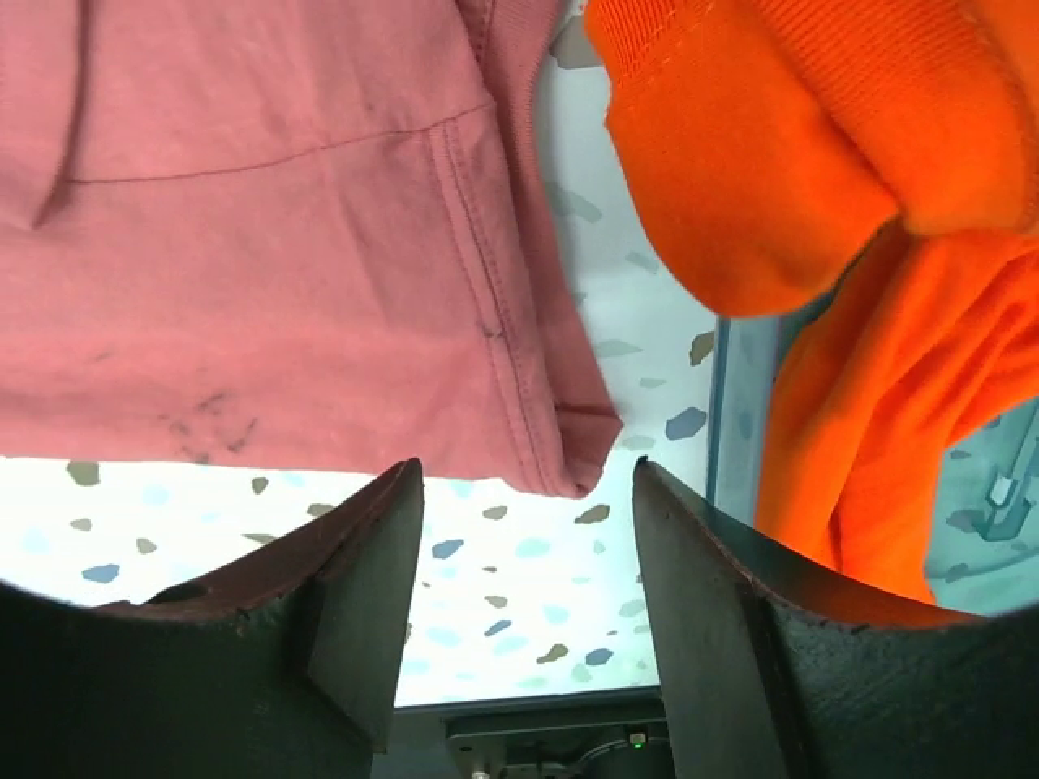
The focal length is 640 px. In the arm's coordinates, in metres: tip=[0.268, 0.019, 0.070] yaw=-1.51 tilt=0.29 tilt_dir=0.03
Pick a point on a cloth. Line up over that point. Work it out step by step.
Cloth: at (280, 258)
Where the gripper would land: (526, 374)
Error right in the picture ≈ -0.071 m
Error up in the picture ≈ 0.029 m
Picture right, in the arm's axes = (cos(yaw), sin(yaw)) = (cos(-1.51), sin(-1.51)) = (0.061, -0.998)
Picture up, in the arm's axes = (-sin(yaw), cos(yaw)) = (0.998, 0.061)
Move = error right × picture right + error up × picture up = -0.071 × (0.061, -0.998) + 0.029 × (0.998, 0.061) = (0.025, 0.073) m
Goal = tip + move = (0.268, 0.019) + (0.025, 0.073) = (0.293, 0.092) m
Length of the move = √(0.025² + 0.073²) = 0.077 m
Lined up to begin with (within 0.02 m)? 0.077 ≥ 0.02, so no
